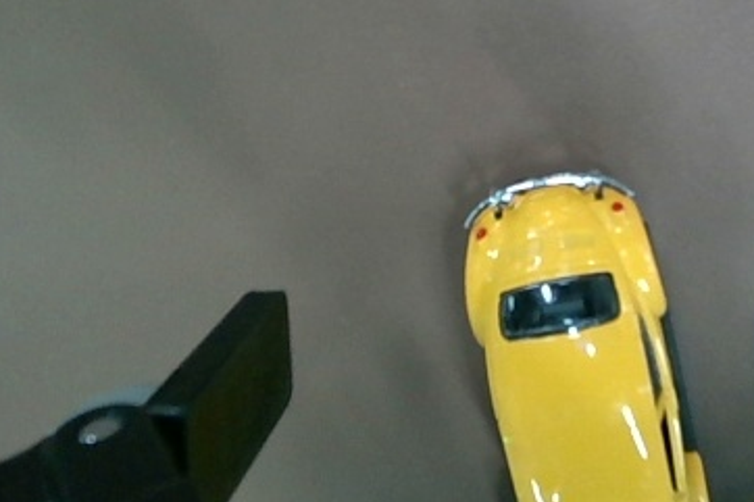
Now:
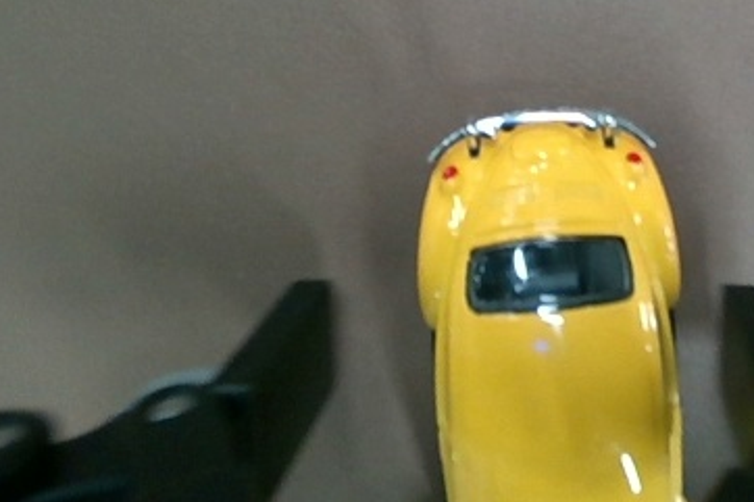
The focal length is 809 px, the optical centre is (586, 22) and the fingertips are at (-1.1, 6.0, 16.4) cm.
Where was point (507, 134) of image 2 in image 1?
[521, 198]
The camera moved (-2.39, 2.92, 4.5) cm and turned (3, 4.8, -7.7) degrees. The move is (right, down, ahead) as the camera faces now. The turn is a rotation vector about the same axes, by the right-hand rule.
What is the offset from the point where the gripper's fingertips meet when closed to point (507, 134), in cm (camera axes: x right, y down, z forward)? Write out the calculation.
In image 1: (521, 198)
Lens distortion: small
With the camera's turn undone = (521, 198) rotated by (-3, -4.8, 7.7) degrees = (425, 230)
Shift in y = 230 - 134 = 96 px
Pixels from centre = 230 - 22 = 208 px
Depth = (focal length * move down - pixels from centre * move ahead) / shift = (809 * 2.92 - 208 * 4.5) / 96 = (2362.28 - 936) / 96 = 1426.28 / 96 = 14.9 cm
Right of the camera = (x - centre x) * depth / focal length = (507 - 586) * 14.9 / 809 = -1.5 cm
Down from the camera = (y - centre y) * depth / focal length = (134 - 22) * 14.9 / 809 = 2.1 cm
From the fingertips = (right, down, depth) - fingertips = (-1.5, 2.1, 14.9) - (-1.1, 6.0, 16.4) = (-0.4, -3.9, -1.5) cm
Between the fingers? no
